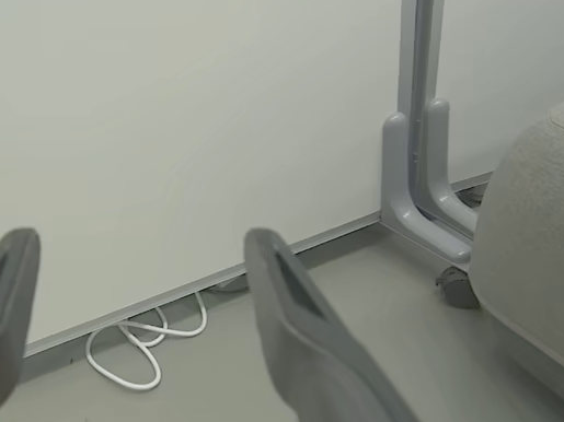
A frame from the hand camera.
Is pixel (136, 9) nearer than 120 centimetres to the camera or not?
yes
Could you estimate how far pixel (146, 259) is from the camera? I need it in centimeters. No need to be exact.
approx. 73 centimetres
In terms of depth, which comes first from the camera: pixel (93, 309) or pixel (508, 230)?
pixel (508, 230)
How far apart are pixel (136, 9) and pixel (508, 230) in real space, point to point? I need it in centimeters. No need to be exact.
approx. 46 centimetres
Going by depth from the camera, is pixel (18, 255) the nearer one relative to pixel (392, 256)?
yes
